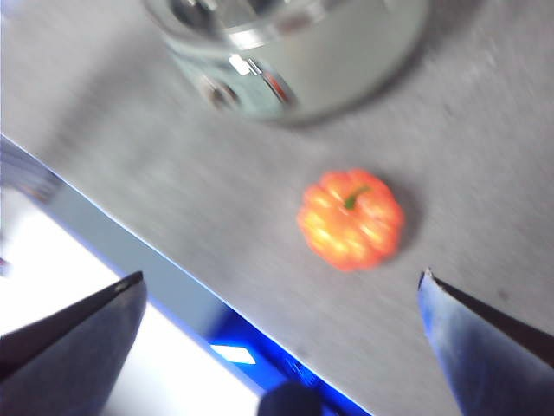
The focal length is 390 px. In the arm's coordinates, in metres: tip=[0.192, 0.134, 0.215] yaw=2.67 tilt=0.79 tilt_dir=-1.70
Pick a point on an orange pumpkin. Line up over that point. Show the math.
Orange pumpkin: at (351, 217)
Spot straight below the gripper: (361, 326)
Error right in the image ≈ 0.003 m
Error up in the image ≈ 0.075 m
Image right, in the arm's axes = (cos(yaw), sin(yaw)) = (cos(2.67), sin(2.67)) = (-0.891, 0.454)
Image up, in the arm's axes = (-sin(yaw), cos(yaw)) = (-0.454, -0.891)
Move = error right × image right + error up × image up = 0.003 × (-0.891, 0.454) + 0.075 × (-0.454, -0.891) = (-0.037, -0.065) m
Target = tip + move = (0.192, 0.134) + (-0.037, -0.065) = (0.155, 0.069) m
Length of the move = √((-0.037)² + (-0.065)²) = 0.075 m
Lined up before the move (within 0.02 m)? 0.075 ≥ 0.02, so no
